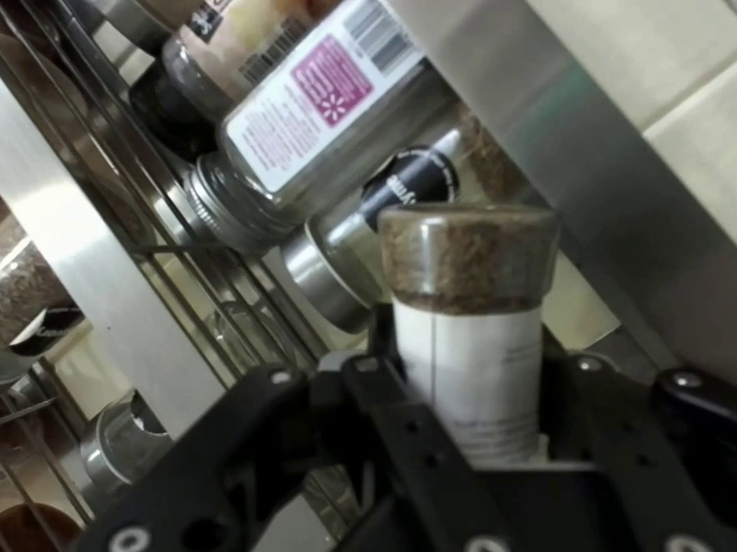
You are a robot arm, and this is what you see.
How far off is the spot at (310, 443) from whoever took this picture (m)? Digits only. 0.118
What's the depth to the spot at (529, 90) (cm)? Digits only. 13.3
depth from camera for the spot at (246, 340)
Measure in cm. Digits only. 20.2
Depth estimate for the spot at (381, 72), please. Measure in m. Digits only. 0.173
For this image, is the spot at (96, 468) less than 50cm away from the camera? yes
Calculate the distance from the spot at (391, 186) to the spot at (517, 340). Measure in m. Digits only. 0.068
